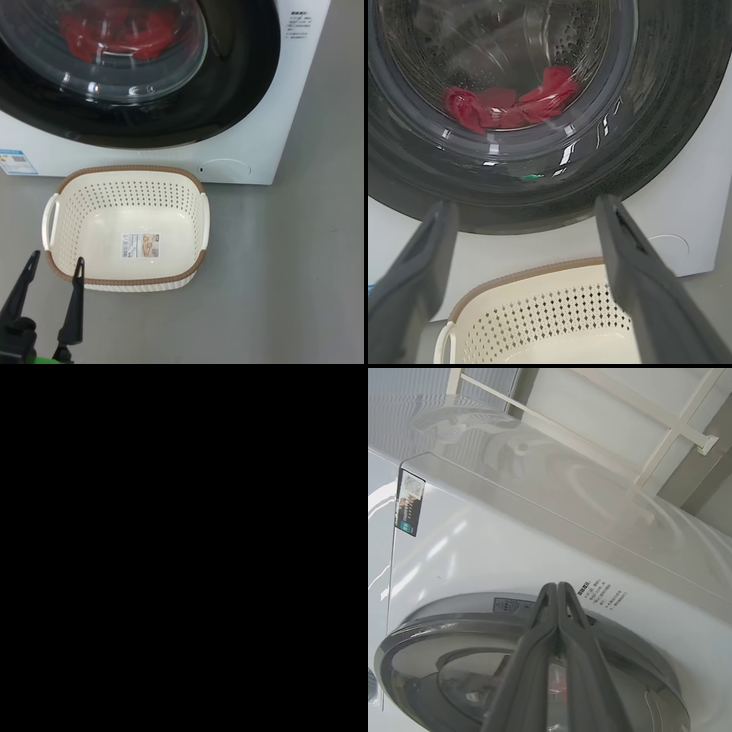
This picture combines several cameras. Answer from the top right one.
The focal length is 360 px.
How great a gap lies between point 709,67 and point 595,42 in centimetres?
13.0

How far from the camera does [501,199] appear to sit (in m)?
0.420

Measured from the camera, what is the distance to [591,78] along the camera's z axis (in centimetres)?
43.7

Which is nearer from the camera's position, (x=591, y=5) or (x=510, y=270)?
(x=591, y=5)

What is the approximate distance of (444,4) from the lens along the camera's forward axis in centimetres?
37.3

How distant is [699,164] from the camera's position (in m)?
0.477

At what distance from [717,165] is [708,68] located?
16.9 cm

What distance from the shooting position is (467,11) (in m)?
0.385

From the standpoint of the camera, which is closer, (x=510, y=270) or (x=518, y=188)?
(x=518, y=188)

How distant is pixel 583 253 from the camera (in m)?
0.548

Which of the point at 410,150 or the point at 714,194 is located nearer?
the point at 410,150

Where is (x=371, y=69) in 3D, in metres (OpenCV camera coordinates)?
(-0.185, -0.116, 0.351)

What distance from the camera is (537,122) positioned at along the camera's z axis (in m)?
0.476

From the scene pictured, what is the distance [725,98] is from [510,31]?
0.270 m

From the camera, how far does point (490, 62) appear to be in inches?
17.26

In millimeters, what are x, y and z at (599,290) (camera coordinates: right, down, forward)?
(71, 158, 541)

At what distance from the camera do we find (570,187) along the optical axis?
16.54 inches

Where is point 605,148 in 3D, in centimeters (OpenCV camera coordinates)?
(6.3, -3.7, 40.8)

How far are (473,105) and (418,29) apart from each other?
11.7 cm

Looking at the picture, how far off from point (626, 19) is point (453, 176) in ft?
0.845

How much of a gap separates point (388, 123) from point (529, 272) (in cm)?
27.6
